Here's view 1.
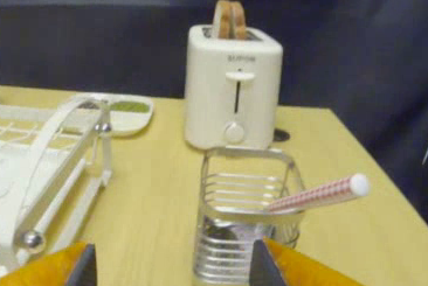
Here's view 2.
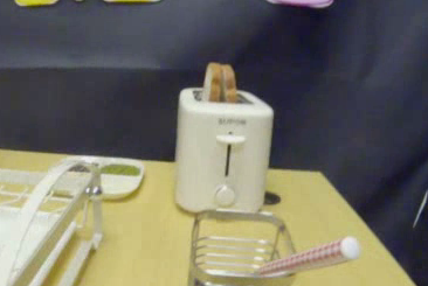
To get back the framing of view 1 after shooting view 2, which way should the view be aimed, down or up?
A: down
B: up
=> A: down
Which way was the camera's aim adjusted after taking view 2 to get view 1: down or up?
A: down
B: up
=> A: down
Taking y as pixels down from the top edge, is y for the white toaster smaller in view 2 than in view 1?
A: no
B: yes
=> A: no
